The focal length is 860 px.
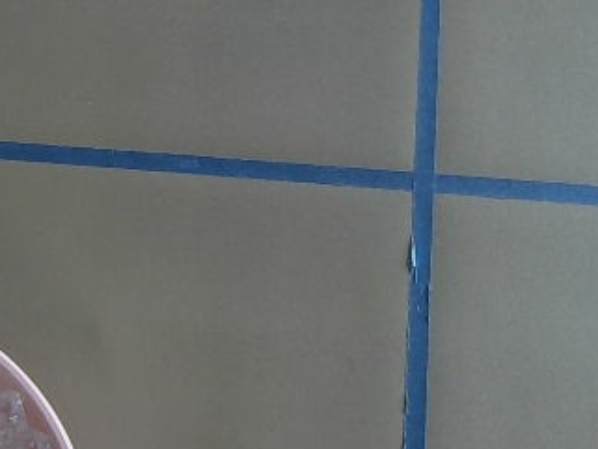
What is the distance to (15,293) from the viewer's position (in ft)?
1.407

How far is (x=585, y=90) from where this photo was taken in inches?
18.32

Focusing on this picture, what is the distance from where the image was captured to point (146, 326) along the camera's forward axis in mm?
429

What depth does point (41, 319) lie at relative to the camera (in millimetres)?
427

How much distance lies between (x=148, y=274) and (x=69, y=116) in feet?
0.316

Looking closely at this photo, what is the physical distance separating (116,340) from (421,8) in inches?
9.41

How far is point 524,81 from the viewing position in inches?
18.29

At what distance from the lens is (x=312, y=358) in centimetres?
43.0

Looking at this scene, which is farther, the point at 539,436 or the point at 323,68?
the point at 323,68

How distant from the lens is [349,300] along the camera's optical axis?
17.18 inches

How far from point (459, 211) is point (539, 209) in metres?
0.040

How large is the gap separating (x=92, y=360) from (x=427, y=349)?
0.540 ft

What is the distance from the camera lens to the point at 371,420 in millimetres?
425

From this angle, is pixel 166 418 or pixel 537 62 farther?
pixel 537 62

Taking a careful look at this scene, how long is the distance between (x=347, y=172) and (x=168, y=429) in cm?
15.7

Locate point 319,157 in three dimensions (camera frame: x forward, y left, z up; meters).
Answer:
(0.451, -0.010, 0.035)

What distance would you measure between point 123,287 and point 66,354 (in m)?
0.044

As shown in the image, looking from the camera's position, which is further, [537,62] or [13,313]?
[537,62]

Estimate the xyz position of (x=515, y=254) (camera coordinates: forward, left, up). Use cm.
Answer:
(44.6, -10.6, -1.4)

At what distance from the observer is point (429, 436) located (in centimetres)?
42.5

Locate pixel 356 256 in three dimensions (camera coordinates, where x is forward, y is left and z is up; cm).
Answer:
(44.1, -2.8, -1.6)
